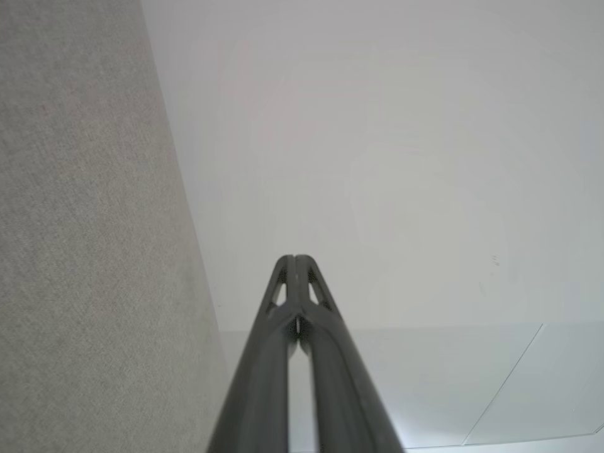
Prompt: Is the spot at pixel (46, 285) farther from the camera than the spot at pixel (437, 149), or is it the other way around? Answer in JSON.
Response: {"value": "spot at pixel (437, 149)"}

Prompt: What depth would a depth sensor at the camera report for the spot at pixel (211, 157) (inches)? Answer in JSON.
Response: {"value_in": 22.0}

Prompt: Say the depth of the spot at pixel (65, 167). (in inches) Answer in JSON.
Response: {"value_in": 7.2}

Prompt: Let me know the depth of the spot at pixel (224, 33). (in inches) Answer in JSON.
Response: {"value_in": 17.5}

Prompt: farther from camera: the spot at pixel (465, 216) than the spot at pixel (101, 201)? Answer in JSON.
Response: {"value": true}

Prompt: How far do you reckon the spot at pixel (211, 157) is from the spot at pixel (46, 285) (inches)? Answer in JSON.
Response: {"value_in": 16.7}

